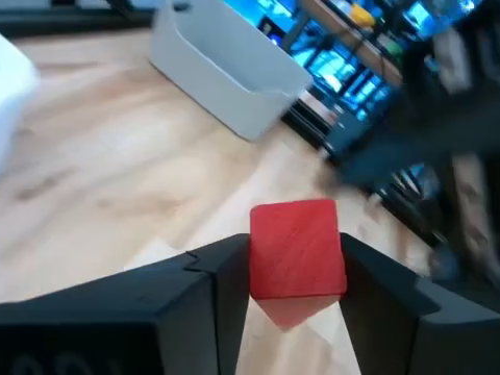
which nearer the white bin @ column 217, row 35 or the red block @ column 297, row 266: red block
